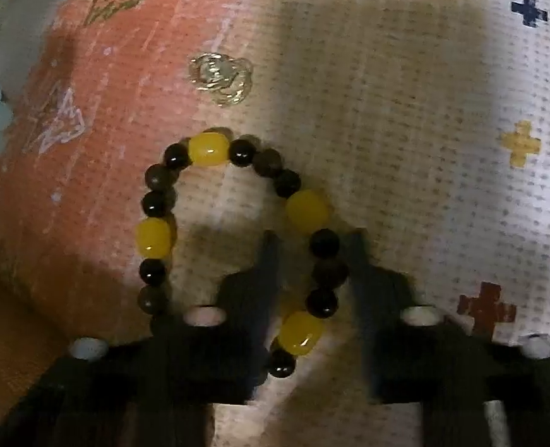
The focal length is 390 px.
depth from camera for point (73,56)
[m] roughly 0.157 metres
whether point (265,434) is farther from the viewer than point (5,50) no
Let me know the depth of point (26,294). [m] roughly 0.147 metres
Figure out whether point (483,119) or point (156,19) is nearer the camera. point (483,119)
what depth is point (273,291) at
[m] roughly 0.098 metres
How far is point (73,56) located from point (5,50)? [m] roughly 0.068 metres
